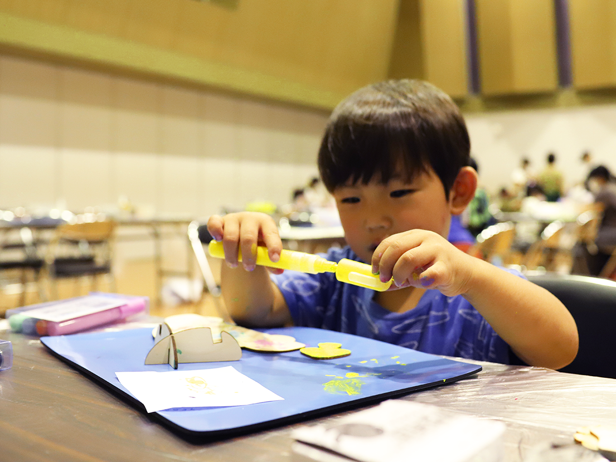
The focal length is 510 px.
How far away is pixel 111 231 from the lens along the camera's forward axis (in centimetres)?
385

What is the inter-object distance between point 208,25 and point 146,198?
2374mm

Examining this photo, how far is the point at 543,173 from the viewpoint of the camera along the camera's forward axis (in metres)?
7.98

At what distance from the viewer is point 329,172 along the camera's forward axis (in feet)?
2.92

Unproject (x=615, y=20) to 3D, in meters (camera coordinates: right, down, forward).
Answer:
(4.61, -3.16, 7.66)

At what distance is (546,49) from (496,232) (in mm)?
6140

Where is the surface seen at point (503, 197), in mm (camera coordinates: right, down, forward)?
(2690, -460, 7030)

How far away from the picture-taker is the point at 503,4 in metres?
8.12

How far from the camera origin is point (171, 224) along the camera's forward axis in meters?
5.03

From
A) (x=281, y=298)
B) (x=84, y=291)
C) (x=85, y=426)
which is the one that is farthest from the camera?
(x=84, y=291)

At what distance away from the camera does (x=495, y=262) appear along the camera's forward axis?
3.40 m

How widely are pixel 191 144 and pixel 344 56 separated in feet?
9.73

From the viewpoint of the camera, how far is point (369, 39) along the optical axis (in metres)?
8.60

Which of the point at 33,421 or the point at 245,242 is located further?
the point at 245,242

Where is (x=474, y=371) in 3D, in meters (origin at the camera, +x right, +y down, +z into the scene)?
(0.18, 0.15, 0.54)

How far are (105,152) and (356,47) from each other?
14.6 ft

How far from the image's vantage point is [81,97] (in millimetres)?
6100

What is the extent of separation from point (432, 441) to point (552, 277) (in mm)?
666

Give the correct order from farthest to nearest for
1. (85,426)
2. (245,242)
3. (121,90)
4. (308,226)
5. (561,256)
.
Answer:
(561,256)
(121,90)
(308,226)
(245,242)
(85,426)

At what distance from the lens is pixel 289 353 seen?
2.08 ft

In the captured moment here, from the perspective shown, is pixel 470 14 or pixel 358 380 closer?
pixel 358 380

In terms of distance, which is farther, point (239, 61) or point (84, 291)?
point (239, 61)

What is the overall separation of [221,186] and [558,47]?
5814mm
